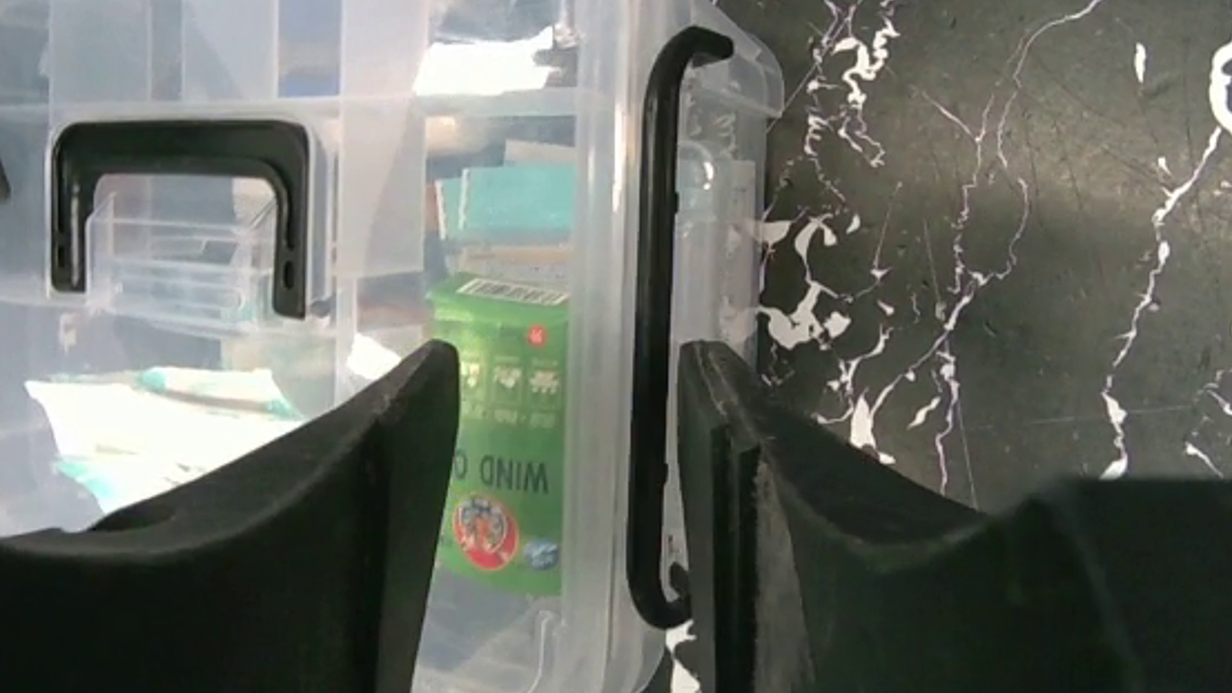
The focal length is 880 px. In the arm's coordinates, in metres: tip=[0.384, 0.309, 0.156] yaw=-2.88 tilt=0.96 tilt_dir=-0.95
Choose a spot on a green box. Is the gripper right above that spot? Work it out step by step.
Green box: at (502, 533)
Where the gripper would land: (585, 352)
Gap right in the picture ≈ -0.019 m
Gap up in the picture ≈ -0.035 m
Picture right, in the arm's axes = (cos(yaw), sin(yaw)) = (cos(-2.88), sin(-2.88)) = (-0.966, -0.259)
Picture up, in the arm's axes = (-sin(yaw), cos(yaw)) = (0.259, -0.966)
Move = gap right · picture right + gap up · picture up = -0.019 · (-0.966, -0.259) + (-0.035) · (0.259, -0.966) = (0.009, 0.039) m
Target = tip + move = (0.384, 0.309) + (0.009, 0.039) = (0.393, 0.348) m
Distance to move = √(0.009² + 0.039²) = 0.040 m
Lined up (within 0.02 m)? 0.040 ≥ 0.02, so no
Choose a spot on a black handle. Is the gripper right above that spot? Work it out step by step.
Black handle: at (268, 150)
Where the gripper would land: (585, 352)
Gap right in the picture ≈ -0.069 m
Gap up in the picture ≈ 0.038 m
Picture right, in the arm's axes = (cos(yaw), sin(yaw)) = (cos(-2.88), sin(-2.88)) = (-0.966, -0.259)
Picture up, in the arm's axes = (-sin(yaw), cos(yaw)) = (0.259, -0.966)
Move = gap right · picture right + gap up · picture up = -0.069 · (-0.966, -0.259) + 0.038 · (0.259, -0.966) = (0.076, -0.019) m
Target = tip + move = (0.384, 0.309) + (0.076, -0.019) = (0.460, 0.290) m
Distance to move = √(0.076² + (-0.019)²) = 0.078 m
Lined up (within 0.02 m)? 0.078 ≥ 0.02, so no
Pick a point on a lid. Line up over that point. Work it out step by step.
Lid: at (313, 132)
Where the gripper would land: (585, 352)
Gap right in the picture ≈ -0.057 m
Gap up in the picture ≈ 0.041 m
Picture right, in the arm's axes = (cos(yaw), sin(yaw)) = (cos(-2.88), sin(-2.88)) = (-0.966, -0.259)
Picture up, in the arm's axes = (-sin(yaw), cos(yaw)) = (0.259, -0.966)
Move = gap right · picture right + gap up · picture up = -0.057 · (-0.966, -0.259) + 0.041 · (0.259, -0.966) = (0.066, -0.025) m
Target = tip + move = (0.384, 0.309) + (0.066, -0.025) = (0.450, 0.284) m
Distance to move = √(0.066² + (-0.025)²) = 0.071 m
Already lined up (within 0.02 m)? 0.071 ≥ 0.02, so no
